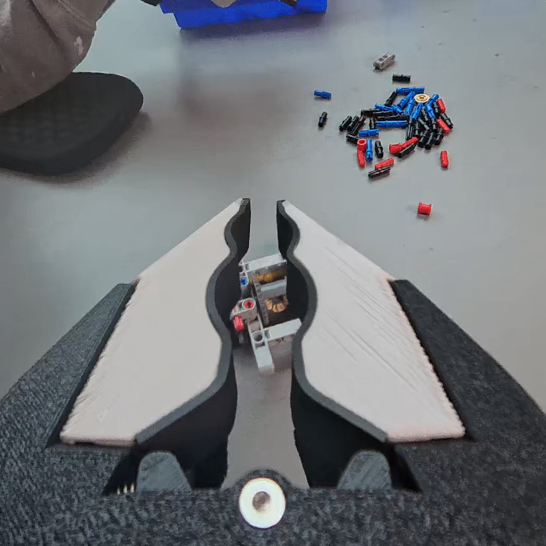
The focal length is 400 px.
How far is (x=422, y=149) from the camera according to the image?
304 mm

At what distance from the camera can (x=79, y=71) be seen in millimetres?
416

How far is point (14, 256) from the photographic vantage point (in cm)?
29.7

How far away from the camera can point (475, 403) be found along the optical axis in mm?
71

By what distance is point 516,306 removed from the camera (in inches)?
8.83

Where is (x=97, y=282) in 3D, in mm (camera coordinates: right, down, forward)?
(-120, 4, 273)

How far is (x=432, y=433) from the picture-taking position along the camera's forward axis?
67mm

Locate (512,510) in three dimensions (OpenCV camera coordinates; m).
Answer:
(0.032, 0.032, 0.058)

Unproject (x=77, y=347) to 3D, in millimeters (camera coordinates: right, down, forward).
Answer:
(-38, 14, 79)

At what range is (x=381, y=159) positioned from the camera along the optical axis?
30.4cm

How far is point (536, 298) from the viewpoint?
226 millimetres

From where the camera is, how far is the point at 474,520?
5.3 cm
